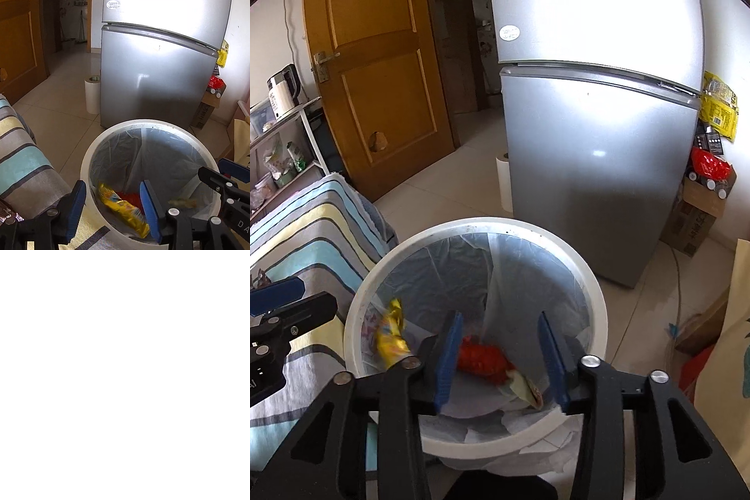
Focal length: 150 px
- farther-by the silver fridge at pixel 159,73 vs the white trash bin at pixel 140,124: 27.7 cm
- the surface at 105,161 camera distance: 28.4 cm
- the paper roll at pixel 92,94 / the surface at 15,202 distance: 85.6 cm
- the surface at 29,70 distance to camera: 113.4 cm
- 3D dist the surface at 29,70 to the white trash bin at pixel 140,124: 137.3 cm
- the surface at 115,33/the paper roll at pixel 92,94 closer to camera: the surface at 115,33
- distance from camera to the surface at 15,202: 11.2 cm
